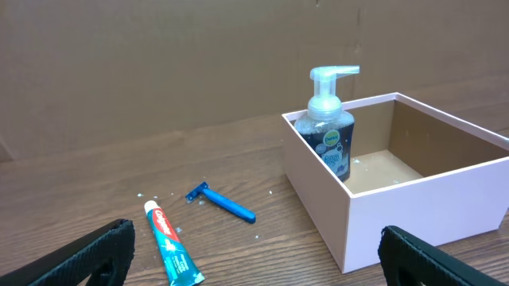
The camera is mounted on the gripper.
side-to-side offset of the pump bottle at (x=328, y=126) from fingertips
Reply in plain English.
9.2 centimeters right to line up with the pump bottle at (x=328, y=126).
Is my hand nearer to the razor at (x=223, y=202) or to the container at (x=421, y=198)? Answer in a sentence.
Go with the container.
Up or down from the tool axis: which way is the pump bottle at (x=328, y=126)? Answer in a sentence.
In the gripper frame, the vertical direction toward the pump bottle at (x=328, y=126) is down.
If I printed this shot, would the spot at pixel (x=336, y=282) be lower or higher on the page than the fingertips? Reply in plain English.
The spot at pixel (x=336, y=282) is lower in the shot.
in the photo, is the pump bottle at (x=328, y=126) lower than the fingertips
No.
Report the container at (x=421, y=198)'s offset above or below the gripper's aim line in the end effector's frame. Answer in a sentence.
The gripper's vertical error to the container at (x=421, y=198), expressed in its own frame, is 7.0 centimeters down.
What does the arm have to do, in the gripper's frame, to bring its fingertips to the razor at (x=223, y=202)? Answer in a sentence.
Using the gripper's own axes, the move from the fingertips to the razor at (x=223, y=202) is 4.4 centimeters left, 15.5 centimeters down and 21.1 centimeters forward.
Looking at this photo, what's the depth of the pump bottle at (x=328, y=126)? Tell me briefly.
Depth: 32.8 centimeters.
